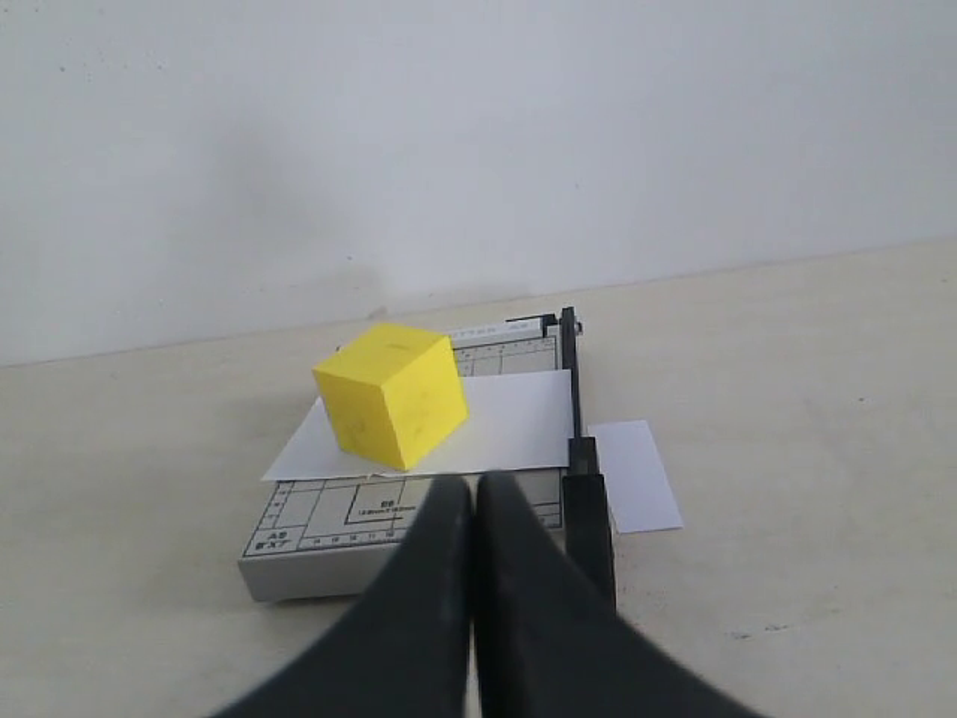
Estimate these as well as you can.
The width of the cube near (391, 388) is three inches.
